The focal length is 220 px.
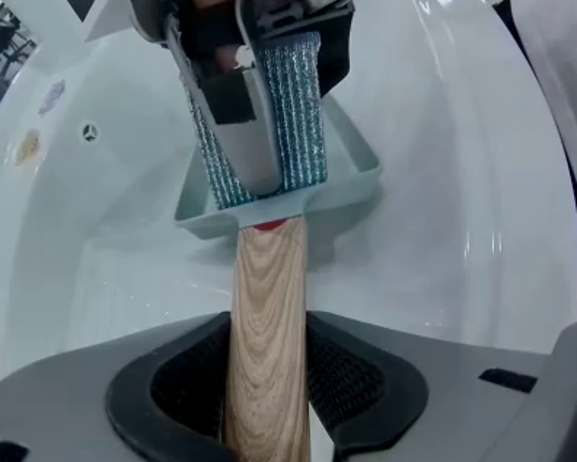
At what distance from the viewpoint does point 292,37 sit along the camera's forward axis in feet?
0.300

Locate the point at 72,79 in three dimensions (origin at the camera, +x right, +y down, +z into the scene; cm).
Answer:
(-19.9, -13.9, 11.8)

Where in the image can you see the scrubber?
[290, 118]

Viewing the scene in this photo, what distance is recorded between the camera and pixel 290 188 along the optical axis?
13.0cm

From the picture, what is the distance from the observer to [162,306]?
13.9 centimetres

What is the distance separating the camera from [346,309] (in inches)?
5.67

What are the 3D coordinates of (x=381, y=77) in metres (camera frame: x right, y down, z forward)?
(0.111, -0.171, 0.212)

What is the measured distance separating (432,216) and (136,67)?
325 millimetres

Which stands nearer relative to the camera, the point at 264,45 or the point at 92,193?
the point at 264,45

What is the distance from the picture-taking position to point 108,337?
134mm

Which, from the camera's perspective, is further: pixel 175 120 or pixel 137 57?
pixel 175 120

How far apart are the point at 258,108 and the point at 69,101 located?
0.618ft

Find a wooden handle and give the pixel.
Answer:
[268, 375]

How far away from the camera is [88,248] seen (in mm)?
156

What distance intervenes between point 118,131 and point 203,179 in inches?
4.22

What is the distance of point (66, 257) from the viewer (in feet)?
0.460

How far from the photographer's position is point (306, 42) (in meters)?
0.093

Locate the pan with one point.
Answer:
[348,185]

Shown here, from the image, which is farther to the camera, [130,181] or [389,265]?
[130,181]

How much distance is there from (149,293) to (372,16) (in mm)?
398
